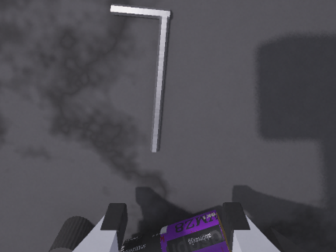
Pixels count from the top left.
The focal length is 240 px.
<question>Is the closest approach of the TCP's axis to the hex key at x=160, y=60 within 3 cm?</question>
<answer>no</answer>
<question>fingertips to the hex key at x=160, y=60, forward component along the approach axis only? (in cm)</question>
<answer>2.6 cm</answer>
